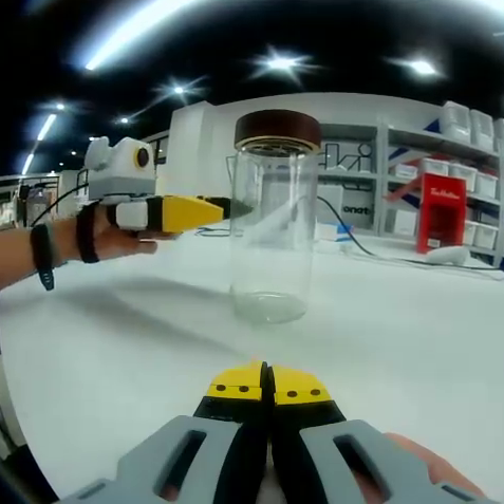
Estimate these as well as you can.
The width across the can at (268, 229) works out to 0.072 m.
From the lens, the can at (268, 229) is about 0.173 m away.
